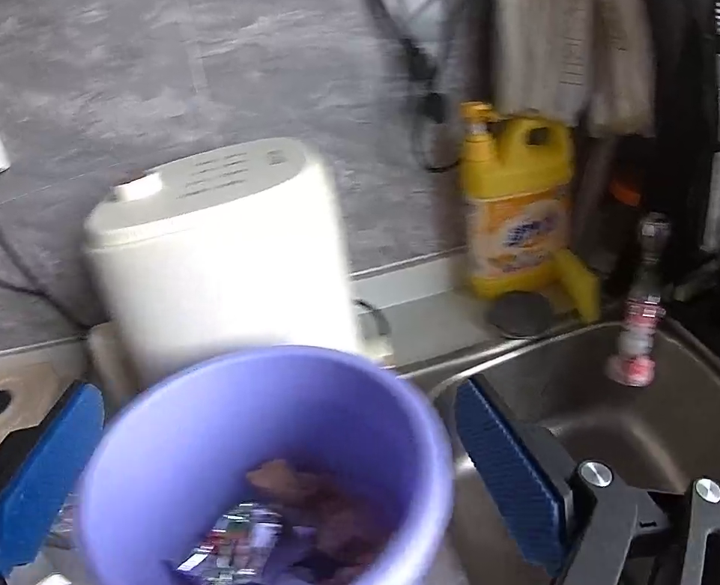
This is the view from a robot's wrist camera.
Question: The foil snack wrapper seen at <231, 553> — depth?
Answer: The camera is 275 millimeters from the foil snack wrapper seen at <231, 553>.

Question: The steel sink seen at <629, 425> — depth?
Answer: The camera is 526 millimeters from the steel sink seen at <629, 425>.

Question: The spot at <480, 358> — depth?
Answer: The camera is 505 millimeters from the spot at <480, 358>.

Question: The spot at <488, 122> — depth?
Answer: The camera is 480 millimeters from the spot at <488, 122>.

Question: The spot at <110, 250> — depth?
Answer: The camera is 282 millimeters from the spot at <110, 250>.

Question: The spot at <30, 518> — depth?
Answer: The camera is 64 millimeters from the spot at <30, 518>.

